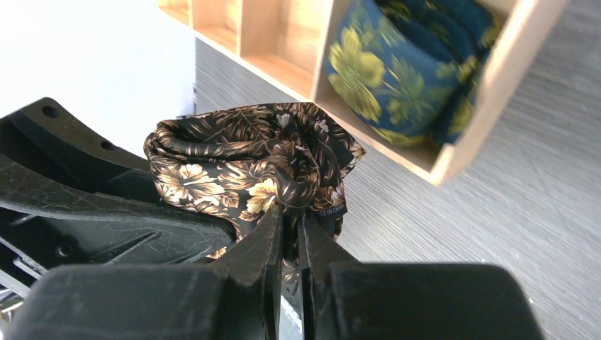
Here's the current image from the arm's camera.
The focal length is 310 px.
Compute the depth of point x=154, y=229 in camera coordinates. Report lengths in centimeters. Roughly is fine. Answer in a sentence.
The camera is 15 cm from point x=154, y=229.
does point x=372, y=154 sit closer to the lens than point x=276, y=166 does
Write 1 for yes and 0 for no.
0
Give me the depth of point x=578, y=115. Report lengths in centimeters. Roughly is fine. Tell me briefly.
16 cm, roughly.
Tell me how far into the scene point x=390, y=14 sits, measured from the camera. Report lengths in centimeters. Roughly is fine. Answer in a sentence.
I'd say 16 cm.
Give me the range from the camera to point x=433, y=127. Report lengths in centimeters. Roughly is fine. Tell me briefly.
17 cm or so.
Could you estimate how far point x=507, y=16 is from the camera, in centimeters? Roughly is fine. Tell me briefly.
Somewhere near 16 cm.
